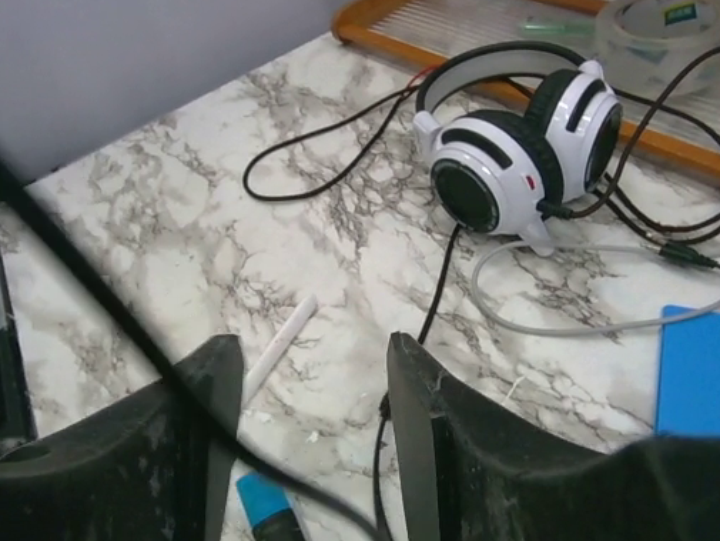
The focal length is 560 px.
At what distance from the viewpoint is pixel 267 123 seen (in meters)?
0.628

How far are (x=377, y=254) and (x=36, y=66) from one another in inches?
18.73

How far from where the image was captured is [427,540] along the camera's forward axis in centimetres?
8.7

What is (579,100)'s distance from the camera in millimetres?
394

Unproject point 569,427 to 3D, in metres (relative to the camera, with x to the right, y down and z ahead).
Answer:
(0.127, 0.095, 0.345)

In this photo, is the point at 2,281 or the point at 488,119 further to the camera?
the point at 2,281

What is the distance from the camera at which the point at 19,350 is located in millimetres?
475

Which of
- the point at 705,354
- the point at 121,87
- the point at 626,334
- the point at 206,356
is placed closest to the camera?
the point at 206,356

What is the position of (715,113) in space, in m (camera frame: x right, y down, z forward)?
(0.297, -0.131, 0.479)

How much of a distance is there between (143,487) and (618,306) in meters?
0.378

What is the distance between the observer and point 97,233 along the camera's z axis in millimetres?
558

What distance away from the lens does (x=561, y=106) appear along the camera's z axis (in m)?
0.393

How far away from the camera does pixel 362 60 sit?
67.5cm

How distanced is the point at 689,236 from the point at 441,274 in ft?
0.603

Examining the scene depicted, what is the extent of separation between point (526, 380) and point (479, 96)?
0.326 m

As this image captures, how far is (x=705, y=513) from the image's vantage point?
0.101 ft

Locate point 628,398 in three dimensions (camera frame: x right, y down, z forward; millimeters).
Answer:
(165, 79, 350)

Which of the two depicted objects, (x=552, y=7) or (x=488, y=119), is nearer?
(x=488, y=119)

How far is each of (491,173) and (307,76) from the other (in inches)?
14.55

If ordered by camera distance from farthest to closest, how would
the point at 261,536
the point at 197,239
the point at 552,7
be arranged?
the point at 552,7 → the point at 197,239 → the point at 261,536

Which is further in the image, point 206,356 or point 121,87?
point 121,87

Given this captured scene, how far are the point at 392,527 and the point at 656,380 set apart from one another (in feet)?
0.612

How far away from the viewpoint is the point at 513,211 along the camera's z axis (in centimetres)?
39.7
